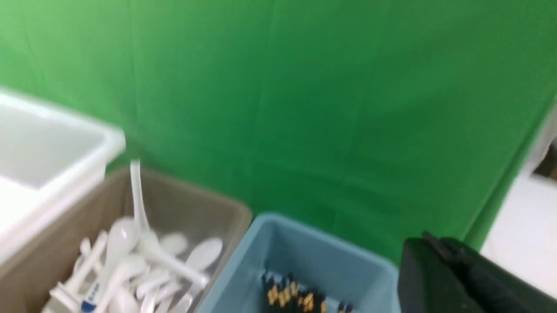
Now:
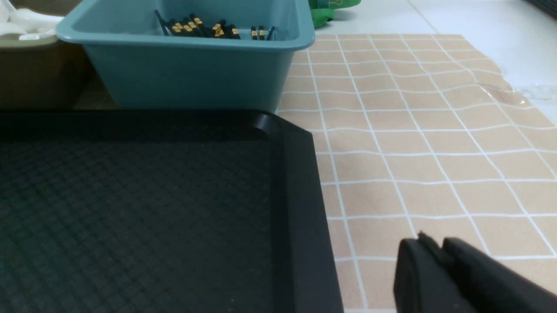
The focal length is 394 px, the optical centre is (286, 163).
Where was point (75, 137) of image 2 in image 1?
out of view
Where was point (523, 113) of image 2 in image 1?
out of view
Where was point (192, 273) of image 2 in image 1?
out of view
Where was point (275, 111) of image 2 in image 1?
out of view
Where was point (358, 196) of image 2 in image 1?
out of view
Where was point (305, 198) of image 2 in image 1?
out of view
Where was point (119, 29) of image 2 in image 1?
out of view
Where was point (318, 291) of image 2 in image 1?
out of view
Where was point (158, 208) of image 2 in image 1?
out of view
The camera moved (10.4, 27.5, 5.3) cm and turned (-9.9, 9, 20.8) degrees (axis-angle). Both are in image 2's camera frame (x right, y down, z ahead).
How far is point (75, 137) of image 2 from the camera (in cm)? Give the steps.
Same point in image 1: out of view, so can't triangulate
Estimated depth ≈ 37.3 cm
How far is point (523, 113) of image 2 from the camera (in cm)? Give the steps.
Same point in image 1: out of view, so can't triangulate
Estimated depth ≈ 42.5 cm
